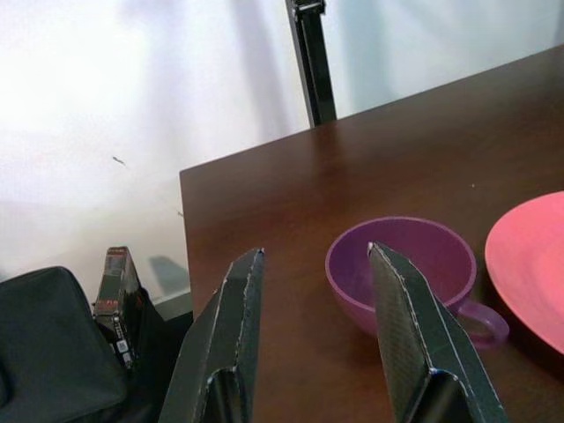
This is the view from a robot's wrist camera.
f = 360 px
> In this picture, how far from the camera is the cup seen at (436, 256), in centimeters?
About 27.2 cm.
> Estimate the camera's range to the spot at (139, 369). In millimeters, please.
766 mm, roughly.
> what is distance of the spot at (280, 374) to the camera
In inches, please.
Maybe 9.7 in.
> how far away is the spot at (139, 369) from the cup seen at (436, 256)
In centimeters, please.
About 72.2 cm.
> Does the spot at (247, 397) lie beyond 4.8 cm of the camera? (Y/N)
Y
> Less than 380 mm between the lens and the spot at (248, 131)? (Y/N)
N
